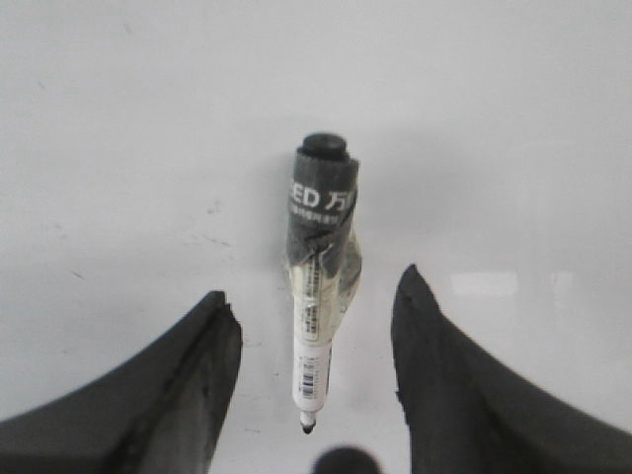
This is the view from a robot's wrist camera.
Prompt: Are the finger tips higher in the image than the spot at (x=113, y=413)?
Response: yes

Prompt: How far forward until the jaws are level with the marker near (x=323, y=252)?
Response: 3.9 centimetres

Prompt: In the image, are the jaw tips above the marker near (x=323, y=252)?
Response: no

